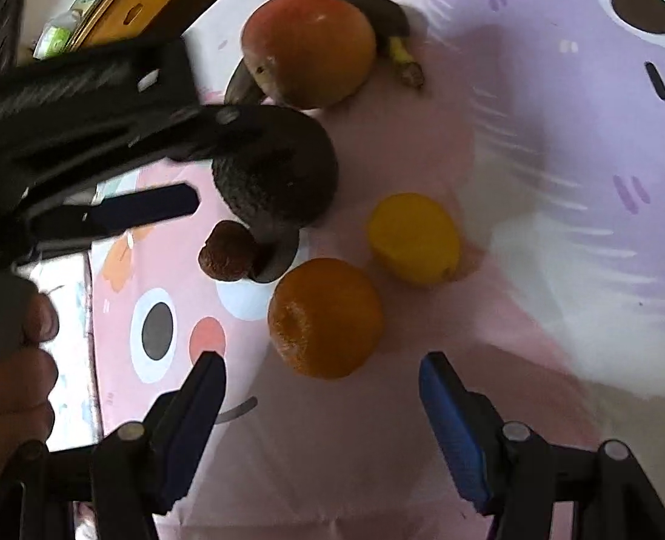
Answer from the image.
### which one is more distant the spot at pixel 398,511 or the spot at pixel 592,382
spot at pixel 398,511

### How much farther into the scene does the spot at pixel 231,273 lie than the spot at pixel 536,140? (in centimetres) Digits only.
5.5

### Say how much deeper the spot at pixel 308,76 sits than the spot at pixel 525,414. (in centimetres) Digits only.
4.5

### Estimate the camera's range to the spot at pixel 551,188. (in centimetres) Digits only.
12.3

